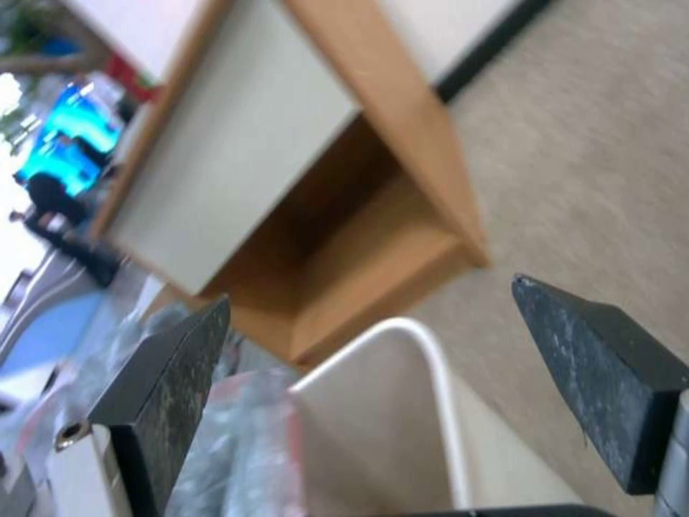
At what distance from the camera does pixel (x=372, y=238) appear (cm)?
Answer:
approx. 66.5 cm
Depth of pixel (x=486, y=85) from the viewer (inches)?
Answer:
approx. 28.4 in
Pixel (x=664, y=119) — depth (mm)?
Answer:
approx. 453 mm
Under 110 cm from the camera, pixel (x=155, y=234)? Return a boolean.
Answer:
true
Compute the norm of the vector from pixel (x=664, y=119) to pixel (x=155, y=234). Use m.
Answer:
approx. 0.696 m
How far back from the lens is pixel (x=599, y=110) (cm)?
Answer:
approx. 52.2 cm
